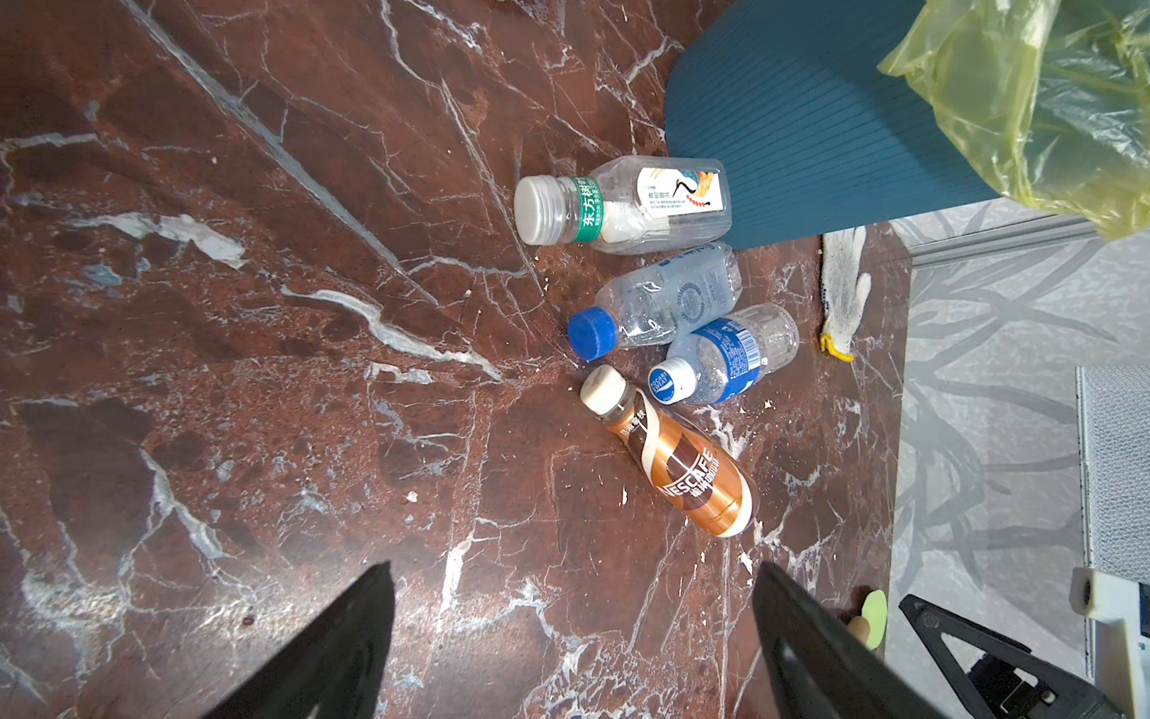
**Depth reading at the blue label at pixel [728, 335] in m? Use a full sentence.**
The z-distance from the camera to the blue label at pixel [728, 335] is 0.321 m.

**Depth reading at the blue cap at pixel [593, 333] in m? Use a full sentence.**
The z-distance from the camera to the blue cap at pixel [593, 333] is 0.264 m.

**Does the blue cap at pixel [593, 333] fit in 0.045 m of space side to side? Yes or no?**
Yes.

